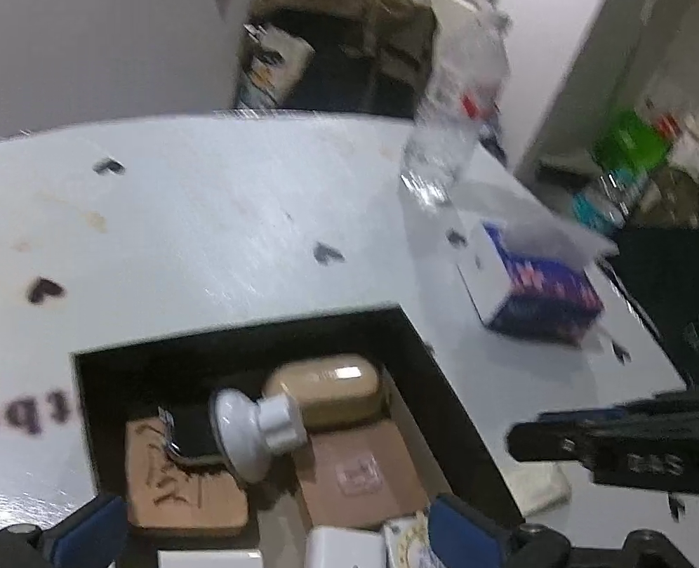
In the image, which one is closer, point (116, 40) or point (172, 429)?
point (172, 429)

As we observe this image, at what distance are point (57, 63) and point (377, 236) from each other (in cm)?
84.9

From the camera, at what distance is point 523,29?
5.436ft

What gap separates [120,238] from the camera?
1.269ft

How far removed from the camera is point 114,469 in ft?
0.77

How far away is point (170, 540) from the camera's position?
23.4 centimetres

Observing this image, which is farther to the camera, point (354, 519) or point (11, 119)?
point (11, 119)

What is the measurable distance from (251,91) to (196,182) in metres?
0.76

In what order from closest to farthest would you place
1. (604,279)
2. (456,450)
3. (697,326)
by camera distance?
(456,450) → (604,279) → (697,326)

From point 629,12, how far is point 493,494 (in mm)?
1785

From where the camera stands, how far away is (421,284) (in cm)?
45.9

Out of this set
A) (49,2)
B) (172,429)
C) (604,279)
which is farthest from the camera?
(49,2)

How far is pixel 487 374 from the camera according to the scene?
404 mm

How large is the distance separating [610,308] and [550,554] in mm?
536

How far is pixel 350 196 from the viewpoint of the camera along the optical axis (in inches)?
20.66

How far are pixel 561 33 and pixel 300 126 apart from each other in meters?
1.39

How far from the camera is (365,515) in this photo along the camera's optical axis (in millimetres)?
266

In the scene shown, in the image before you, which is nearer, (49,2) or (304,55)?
(49,2)

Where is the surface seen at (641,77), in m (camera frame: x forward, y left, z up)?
(1.687, -1.135, 0.836)

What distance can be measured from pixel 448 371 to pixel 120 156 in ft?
1.19

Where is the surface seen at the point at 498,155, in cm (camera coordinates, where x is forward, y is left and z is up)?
(185.6, -55.5, 48.6)

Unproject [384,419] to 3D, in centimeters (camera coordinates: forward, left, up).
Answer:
(31.8, -2.3, -8.3)

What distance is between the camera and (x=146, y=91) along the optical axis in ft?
3.46
